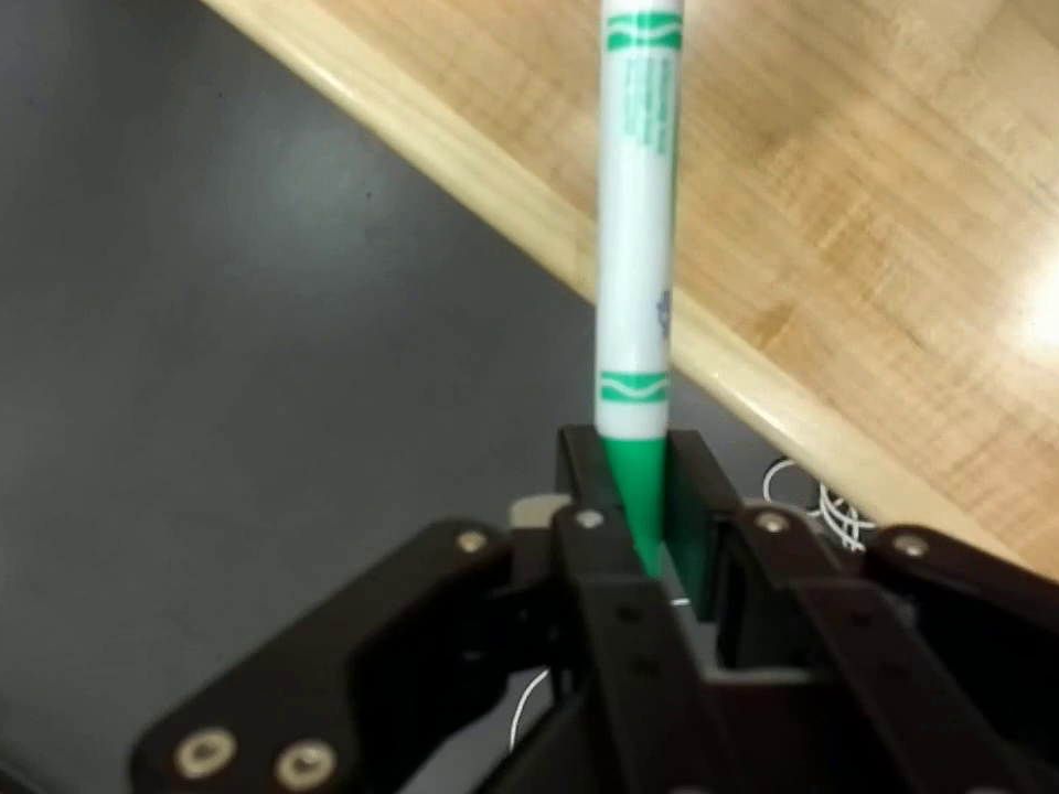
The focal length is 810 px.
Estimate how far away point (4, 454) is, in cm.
155.9
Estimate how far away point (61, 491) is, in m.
1.563
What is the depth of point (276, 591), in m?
1.506
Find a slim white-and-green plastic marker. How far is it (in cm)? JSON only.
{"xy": [633, 233], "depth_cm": 14.4}
